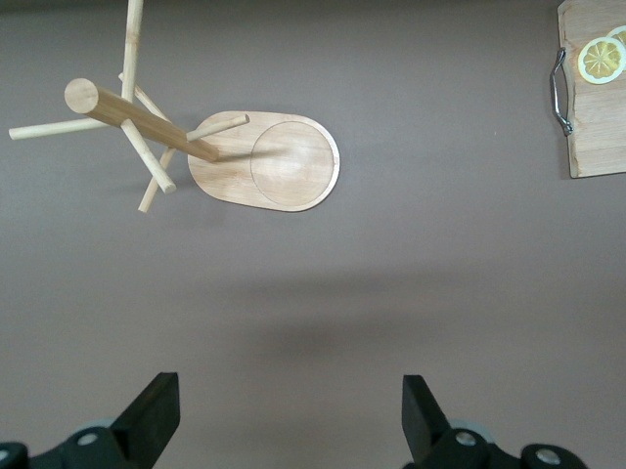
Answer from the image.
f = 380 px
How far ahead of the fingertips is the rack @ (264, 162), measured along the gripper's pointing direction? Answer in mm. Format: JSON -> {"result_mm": 390}
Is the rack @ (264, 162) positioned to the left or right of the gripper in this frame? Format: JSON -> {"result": "left"}
